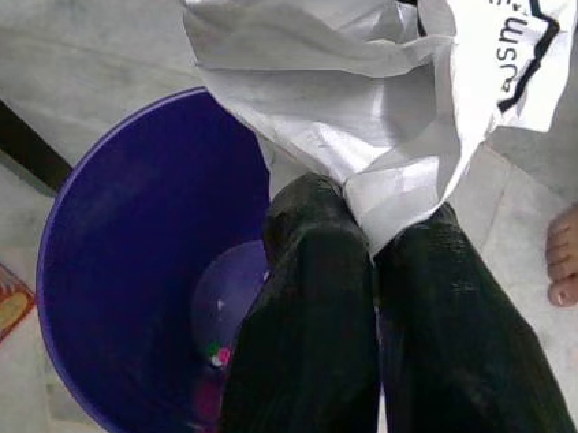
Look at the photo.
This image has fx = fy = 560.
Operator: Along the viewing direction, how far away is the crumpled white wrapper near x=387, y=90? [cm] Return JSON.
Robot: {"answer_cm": 9.8}
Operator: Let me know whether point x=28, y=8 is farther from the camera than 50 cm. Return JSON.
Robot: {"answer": true}
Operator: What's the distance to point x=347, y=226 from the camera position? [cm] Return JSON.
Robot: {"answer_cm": 7.2}
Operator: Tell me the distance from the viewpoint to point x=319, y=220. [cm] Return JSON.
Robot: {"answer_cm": 7.3}
